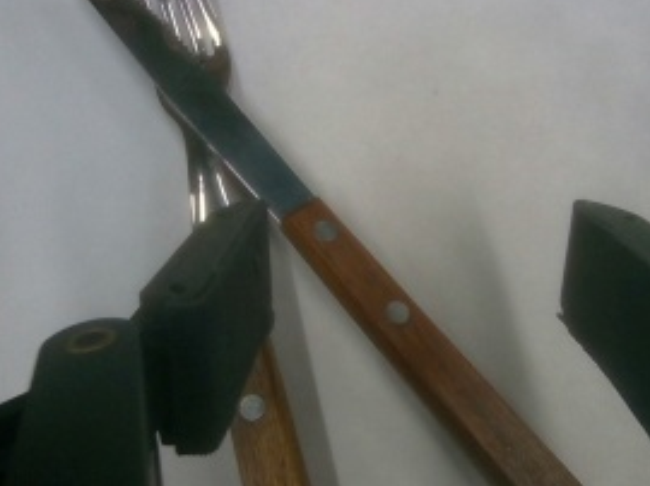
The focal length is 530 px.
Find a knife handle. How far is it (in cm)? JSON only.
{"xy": [499, 441], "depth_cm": 12.1}
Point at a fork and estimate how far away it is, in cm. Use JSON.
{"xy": [266, 443], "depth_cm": 12.2}
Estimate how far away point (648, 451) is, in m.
0.129
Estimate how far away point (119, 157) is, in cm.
15.5
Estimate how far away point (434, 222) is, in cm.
14.5
